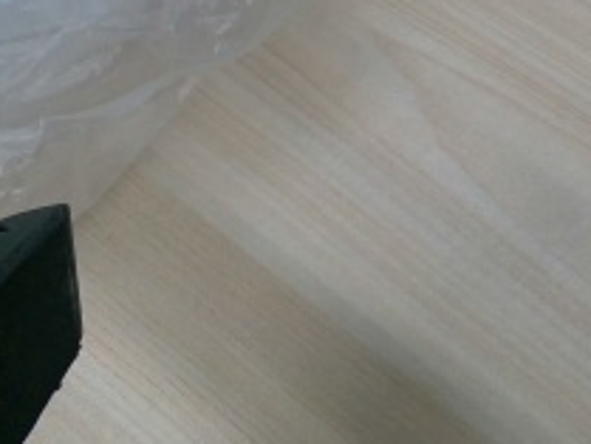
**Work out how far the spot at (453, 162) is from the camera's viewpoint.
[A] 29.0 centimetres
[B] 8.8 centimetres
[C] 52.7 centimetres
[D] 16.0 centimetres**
[D]

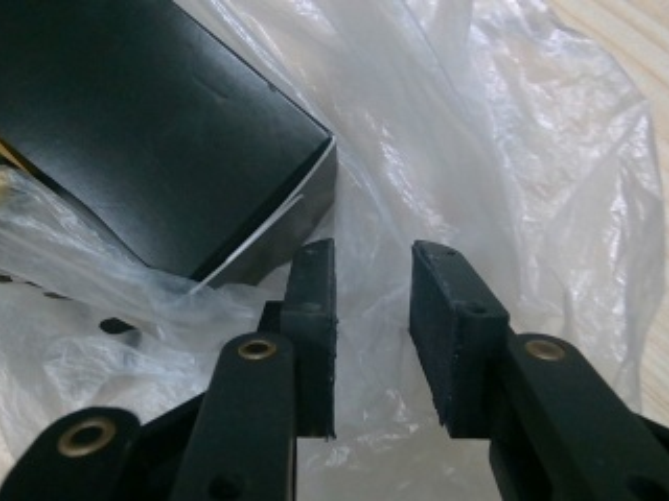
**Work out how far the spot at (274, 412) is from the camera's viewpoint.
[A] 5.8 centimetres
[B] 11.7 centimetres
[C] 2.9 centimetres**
[A]

